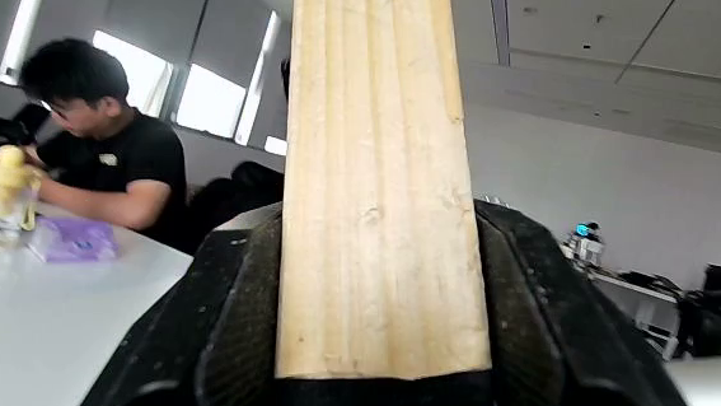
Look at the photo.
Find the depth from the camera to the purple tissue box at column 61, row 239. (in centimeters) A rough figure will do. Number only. 70
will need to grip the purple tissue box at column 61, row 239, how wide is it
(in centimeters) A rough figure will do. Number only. 8
